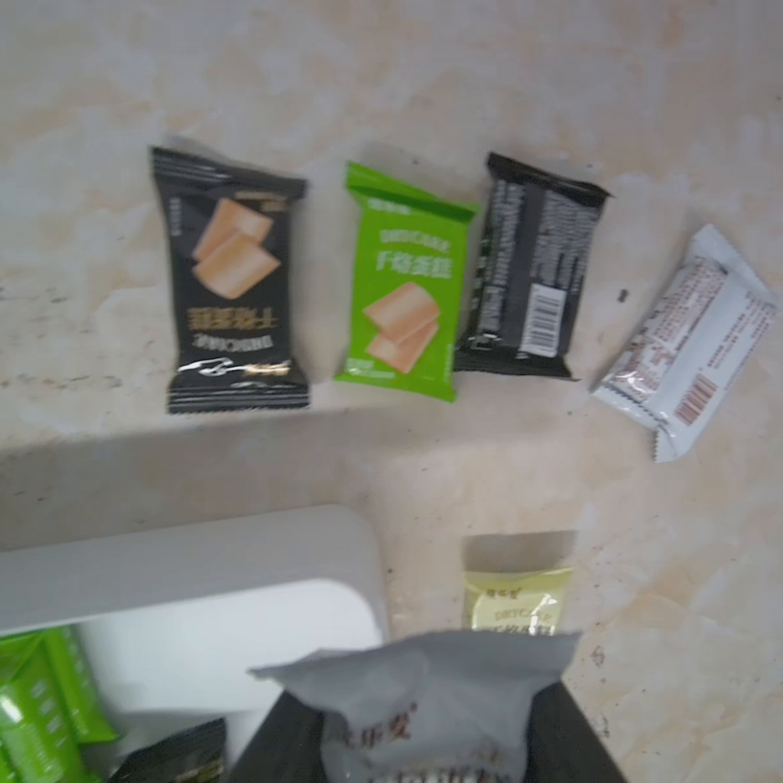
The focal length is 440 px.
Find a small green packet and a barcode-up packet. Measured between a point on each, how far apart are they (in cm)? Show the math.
Small green packet: at (414, 226), depth ~ 17.0 cm
Barcode-up packet: at (666, 382), depth ~ 19.3 cm
Difference across the image ~ 12.3 cm
Depth difference = 19.3 - 17.0 = 2.3 cm
Total distance = sqrt(difference across the image**2 + depth difference**2) = sqrt(12.3**2 + 2.3**2) = 12.5 cm
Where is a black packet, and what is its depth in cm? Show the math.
Position in the image: (545, 210)
Edges: (477, 262), (583, 279)
Size in the image = sqrt((583 - 477)**2 + (279 - 262)**2) = 107 px
True size ~ 4.4 cm
Distance from the camera = focal length * true size / size in the image = 440 * 4.4 / 107 = 18.1 cm
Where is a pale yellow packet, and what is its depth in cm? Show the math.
Position in the image: (509, 601)
Edges: (465, 601), (564, 601)
Size in the image = 564 - 465 = 99 px
True size ~ 4.6 cm
Distance from the camera = focal length * true size / size in the image = 440 * 4.6 / 99 = 20.4 cm
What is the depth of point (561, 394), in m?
0.202
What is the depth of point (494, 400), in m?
0.199
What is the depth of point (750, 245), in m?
0.202
